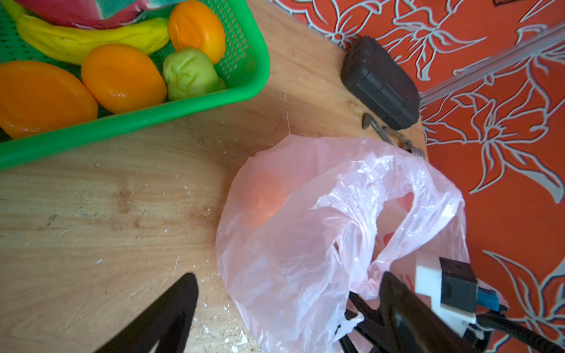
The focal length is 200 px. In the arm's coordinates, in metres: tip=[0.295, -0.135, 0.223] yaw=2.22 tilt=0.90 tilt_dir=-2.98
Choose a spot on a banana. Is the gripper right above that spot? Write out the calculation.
Banana: pixel (65, 43)
Where the gripper would land: (204, 253)
Offset right in the picture ~ -0.167 m
Offset up in the picture ~ 0.201 m
Picture right, in the arm's axes = (cos(yaw), sin(yaw)) = (cos(2.22), sin(2.22)) = (-0.605, 0.797)
Picture up, in the arm's axes = (-sin(yaw), cos(yaw)) = (-0.797, -0.605)
Move = offset right * picture right + offset up * picture up = -0.167 * (-0.605, 0.797) + 0.201 * (-0.797, -0.605) = (-0.059, -0.255) m
Goal = tip + move = (0.295, -0.135) + (-0.059, -0.255) = (0.236, -0.390) m
Distance to move = sqrt((-0.059)**2 + (-0.255)**2) = 0.262 m
Lined up (within 0.02 m)? 0.262 >= 0.02, so no
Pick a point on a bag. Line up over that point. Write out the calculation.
Bag: pixel (334, 207)
Where the gripper would land: (204, 253)
Offset right in the picture ~ 0.071 m
Offset up in the picture ~ 0.043 m
Picture right, in the arm's axes = (cos(yaw), sin(yaw)) = (cos(2.22), sin(2.22)) = (-0.605, 0.797)
Picture up, in the arm's axes = (-sin(yaw), cos(yaw)) = (-0.797, -0.605)
Move = offset right * picture right + offset up * picture up = 0.071 * (-0.605, 0.797) + 0.043 * (-0.797, -0.605) = (-0.077, 0.031) m
Goal = tip + move = (0.295, -0.135) + (-0.077, 0.031) = (0.218, -0.104) m
Distance to move = sqrt((-0.077)**2 + 0.031**2) = 0.083 m
Lined up before moving (within 0.02 m)? 0.083 >= 0.02, so no
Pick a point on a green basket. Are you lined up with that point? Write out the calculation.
Green basket: pixel (244, 66)
Where the gripper would land: (204, 253)
Offset right in the picture ~ 0.015 m
Offset up in the picture ~ 0.238 m
Picture right, in the arm's axes = (cos(yaw), sin(yaw)) = (cos(2.22), sin(2.22)) = (-0.605, 0.797)
Picture up, in the arm's axes = (-sin(yaw), cos(yaw)) = (-0.797, -0.605)
Move = offset right * picture right + offset up * picture up = 0.015 * (-0.605, 0.797) + 0.238 * (-0.797, -0.605) = (-0.199, -0.132) m
Goal = tip + move = (0.295, -0.135) + (-0.199, -0.132) = (0.096, -0.267) m
Distance to move = sqrt((-0.199)**2 + (-0.132)**2) = 0.239 m
Lined up (within 0.02 m)? 0.239 >= 0.02, so no
